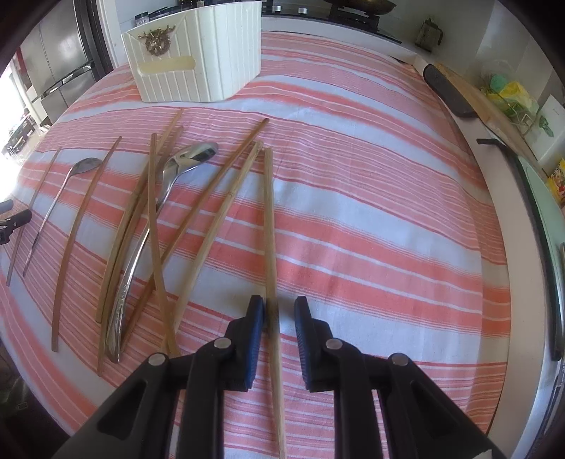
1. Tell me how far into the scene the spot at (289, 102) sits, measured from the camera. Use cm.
20.5 centimetres.
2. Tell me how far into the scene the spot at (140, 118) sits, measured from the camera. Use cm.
19.6 centimetres.
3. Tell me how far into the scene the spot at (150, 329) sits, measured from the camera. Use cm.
11.3 centimetres.
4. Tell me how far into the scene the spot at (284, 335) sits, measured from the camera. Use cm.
11.7 centimetres.
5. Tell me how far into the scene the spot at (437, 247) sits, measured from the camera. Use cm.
14.4 centimetres.
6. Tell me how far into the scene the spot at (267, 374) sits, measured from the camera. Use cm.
10.7 centimetres.
